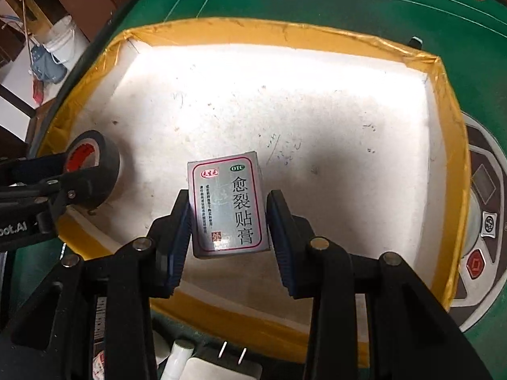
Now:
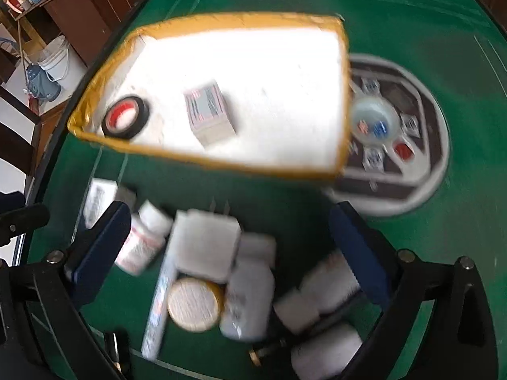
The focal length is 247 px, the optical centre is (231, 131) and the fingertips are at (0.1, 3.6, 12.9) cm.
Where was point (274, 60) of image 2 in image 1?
[333, 107]
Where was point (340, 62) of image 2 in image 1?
[432, 125]
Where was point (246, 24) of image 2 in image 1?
[291, 41]
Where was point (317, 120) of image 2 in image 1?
[393, 229]
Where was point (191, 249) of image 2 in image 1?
out of view
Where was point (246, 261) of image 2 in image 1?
out of view
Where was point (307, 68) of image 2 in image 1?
[384, 129]
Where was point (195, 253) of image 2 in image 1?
out of view
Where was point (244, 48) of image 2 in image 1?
[285, 78]
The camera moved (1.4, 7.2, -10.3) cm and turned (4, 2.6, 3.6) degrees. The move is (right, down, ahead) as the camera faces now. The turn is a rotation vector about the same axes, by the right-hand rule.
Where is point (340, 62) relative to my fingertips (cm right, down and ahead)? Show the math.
Same point in image 1: (432, 125)
Lens distortion: too large to triangulate
Estimated depth ≈ 23.7 cm
Right of the camera ≈ 11.6 cm
Down from the camera ≈ -7.4 cm
From the fingertips = (right, down, depth) - fingertips = (11.6, -7.4, 23.7) - (0.1, 3.6, 12.9) = (11.5, -11.0, 10.8) cm
Between the fingers? no
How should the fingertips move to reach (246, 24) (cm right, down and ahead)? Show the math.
Same point in image 1: (291, 41)
Lens distortion: too large to triangulate
Estimated depth ≈ 28.1 cm
Right of the camera ≈ 1.8 cm
Down from the camera ≈ -13.1 cm
From the fingertips = (right, down, depth) - fingertips = (1.8, -13.1, 28.1) - (0.1, 3.6, 12.9) = (1.7, -16.7, 15.2) cm
Between the fingers? no
